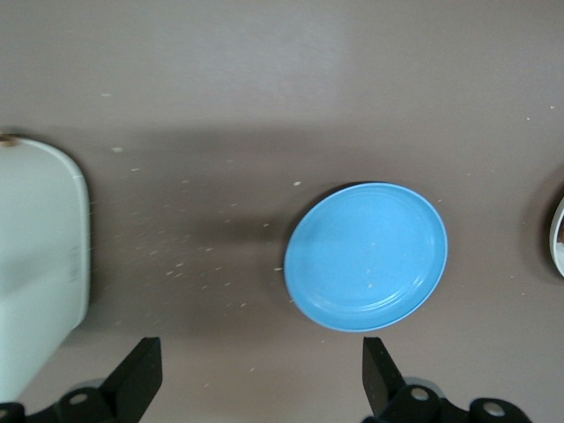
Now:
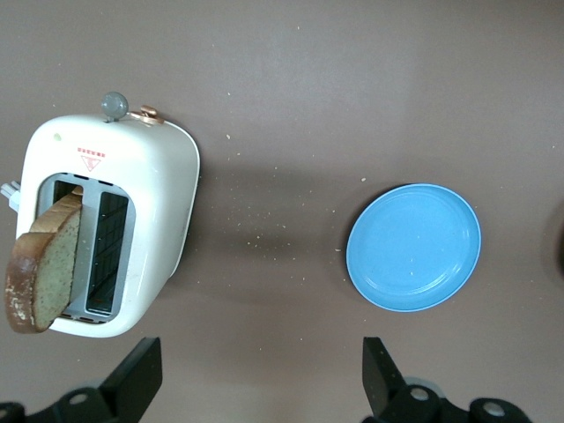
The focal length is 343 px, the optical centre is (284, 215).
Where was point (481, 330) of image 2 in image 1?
[458, 335]
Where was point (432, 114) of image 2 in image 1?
[373, 93]
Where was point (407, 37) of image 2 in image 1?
out of view
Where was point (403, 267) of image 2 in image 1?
[359, 280]
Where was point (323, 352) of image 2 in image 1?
[280, 380]
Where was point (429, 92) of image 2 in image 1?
[367, 66]
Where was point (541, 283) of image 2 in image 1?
[523, 277]
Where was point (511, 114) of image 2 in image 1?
[473, 82]
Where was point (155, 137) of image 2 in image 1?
out of view
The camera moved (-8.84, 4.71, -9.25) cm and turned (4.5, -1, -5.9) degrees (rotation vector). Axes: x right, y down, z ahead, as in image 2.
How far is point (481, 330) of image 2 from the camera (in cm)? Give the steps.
Same point in image 1: (458, 335)
Lens distortion: small
With the camera's turn undone = (458, 335) rotated by (-4.5, 1, 5.9) degrees = (456, 386)
Shift in y = 386 - 330 = 56 px
Pixels from centre = 386 - 215 = 171 px
Depth = (focal length * move down - pixels from centre * move ahead) / shift = (343 * 4.71 - 171 * (-9.25)) / 56 = (1615.53 - (-1581.75)) / 56 = 3197.28 / 56 = 57.1 cm
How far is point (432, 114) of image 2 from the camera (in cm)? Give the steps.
Same point in image 1: (373, 93)
Lens distortion: small
With the camera's turn undone = (373, 93) rotated by (-4.5, 1, 5.9) degrees = (388, 132)
Shift in x = 388 - 432 = -44 px
Pixels from centre = 388 - 284 = 104 px
Depth = (focal length * move right - pixels from centre * move ahead) / shift = (343 * (-8.84) - 104 * (-9.25)) / (-44) = (-3032.12 - (-962)) / (-44) = -2070.12 / (-44) = 47.0 cm
